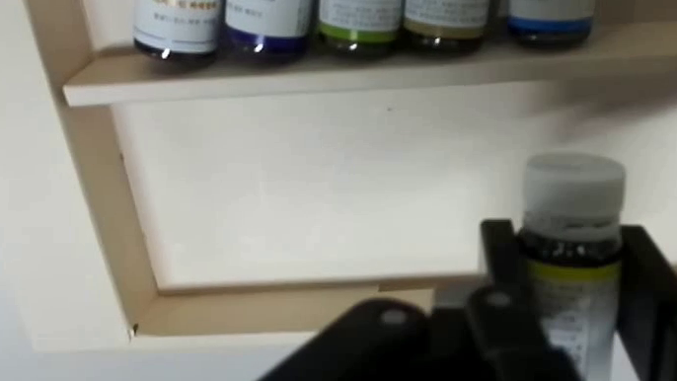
Which is further into the scene, pixel [199, 114] or the small bottle at [576, 190]?
Pixel [199, 114]
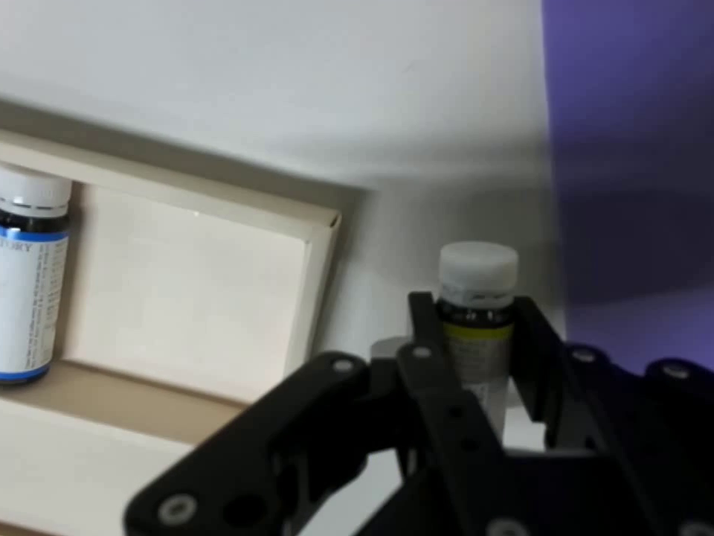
Which is further into the scene, the bottle at [478, 276] or pixel [348, 56]?
Pixel [348, 56]
